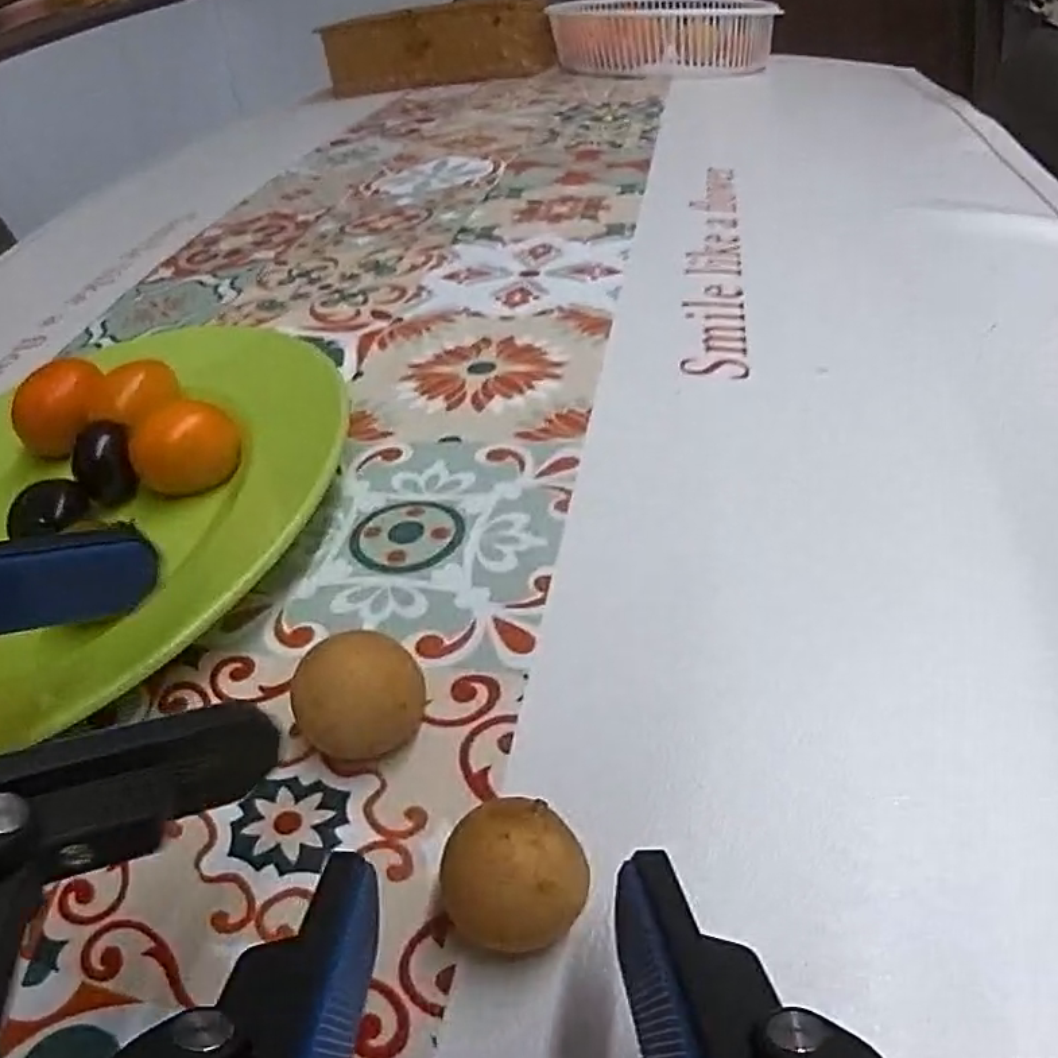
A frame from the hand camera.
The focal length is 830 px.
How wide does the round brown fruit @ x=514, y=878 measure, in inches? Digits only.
1.0

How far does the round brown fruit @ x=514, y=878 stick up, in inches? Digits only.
1.0

